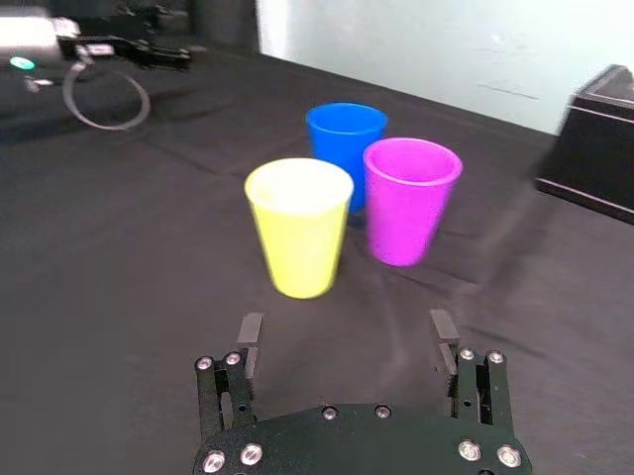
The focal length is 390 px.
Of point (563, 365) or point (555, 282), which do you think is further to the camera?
point (555, 282)

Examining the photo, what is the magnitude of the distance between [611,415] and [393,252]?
159 millimetres

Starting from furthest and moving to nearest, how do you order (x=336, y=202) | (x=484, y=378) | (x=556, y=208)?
(x=556, y=208)
(x=336, y=202)
(x=484, y=378)

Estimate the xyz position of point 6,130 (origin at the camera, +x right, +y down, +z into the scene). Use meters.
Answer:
(-0.397, -0.144, 0.488)

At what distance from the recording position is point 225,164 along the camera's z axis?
16.78 inches

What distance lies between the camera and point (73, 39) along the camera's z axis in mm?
400

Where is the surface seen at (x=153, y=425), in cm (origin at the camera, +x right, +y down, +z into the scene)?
(-9.1, 9.8, 20.9)

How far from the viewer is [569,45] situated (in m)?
0.642

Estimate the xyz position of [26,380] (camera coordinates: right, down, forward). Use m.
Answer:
(-0.174, 0.081, 0.229)

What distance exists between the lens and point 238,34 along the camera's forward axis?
0.960 metres

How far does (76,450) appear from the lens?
0.199 m

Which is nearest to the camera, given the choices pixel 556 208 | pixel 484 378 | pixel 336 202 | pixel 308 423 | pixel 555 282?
pixel 308 423

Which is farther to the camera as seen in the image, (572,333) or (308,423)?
(572,333)

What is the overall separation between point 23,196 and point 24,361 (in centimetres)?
21.2

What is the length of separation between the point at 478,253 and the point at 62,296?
1.043 feet

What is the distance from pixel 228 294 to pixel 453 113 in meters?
0.417

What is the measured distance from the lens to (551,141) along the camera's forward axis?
1.552 feet

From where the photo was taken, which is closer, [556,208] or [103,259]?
[103,259]

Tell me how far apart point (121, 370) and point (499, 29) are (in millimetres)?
795

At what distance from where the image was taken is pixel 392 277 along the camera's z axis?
0.295 m

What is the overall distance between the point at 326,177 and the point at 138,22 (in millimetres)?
351

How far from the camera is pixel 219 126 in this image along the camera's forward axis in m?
0.504

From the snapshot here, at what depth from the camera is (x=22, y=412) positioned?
21.4 centimetres
